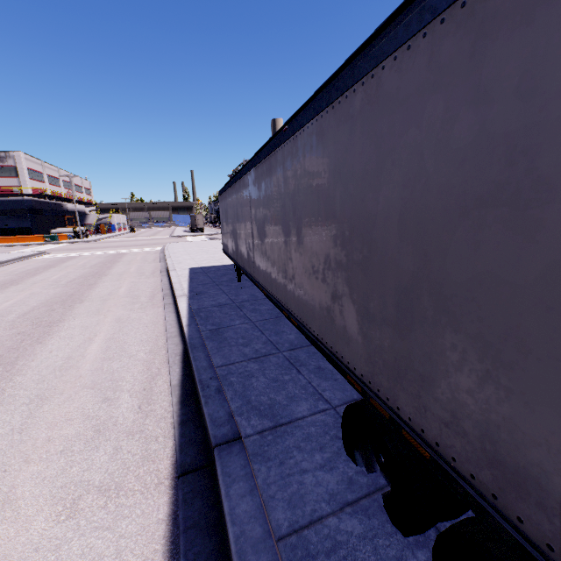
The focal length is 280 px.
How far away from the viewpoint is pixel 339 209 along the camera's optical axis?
2.65m

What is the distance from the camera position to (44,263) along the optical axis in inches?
826

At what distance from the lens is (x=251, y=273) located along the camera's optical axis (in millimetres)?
7320

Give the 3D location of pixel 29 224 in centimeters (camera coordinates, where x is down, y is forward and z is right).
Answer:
(-995, 5016, -4491)

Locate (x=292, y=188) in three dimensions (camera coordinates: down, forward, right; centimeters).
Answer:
(-124, 380, 16)

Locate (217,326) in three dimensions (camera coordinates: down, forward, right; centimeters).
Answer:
(110, 670, -150)

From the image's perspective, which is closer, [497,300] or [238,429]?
[497,300]

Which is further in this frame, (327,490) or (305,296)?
(305,296)

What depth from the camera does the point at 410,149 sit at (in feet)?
5.73

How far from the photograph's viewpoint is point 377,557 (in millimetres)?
2094

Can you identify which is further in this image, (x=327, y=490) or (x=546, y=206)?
(x=327, y=490)

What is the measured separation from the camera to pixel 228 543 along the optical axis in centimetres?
239

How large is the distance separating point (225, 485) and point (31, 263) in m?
26.3

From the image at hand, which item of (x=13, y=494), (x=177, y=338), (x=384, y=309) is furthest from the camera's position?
(x=177, y=338)

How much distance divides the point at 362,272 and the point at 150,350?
5.47 metres

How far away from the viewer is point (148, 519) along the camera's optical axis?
268cm

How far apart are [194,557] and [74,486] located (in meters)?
1.71

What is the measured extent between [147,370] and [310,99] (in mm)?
5213

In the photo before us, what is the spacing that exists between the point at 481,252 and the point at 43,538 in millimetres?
4178

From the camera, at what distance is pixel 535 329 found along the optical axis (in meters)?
1.19

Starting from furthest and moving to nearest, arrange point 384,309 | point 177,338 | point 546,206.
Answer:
point 177,338
point 384,309
point 546,206

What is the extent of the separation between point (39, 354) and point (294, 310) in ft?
19.6

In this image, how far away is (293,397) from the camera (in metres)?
3.98
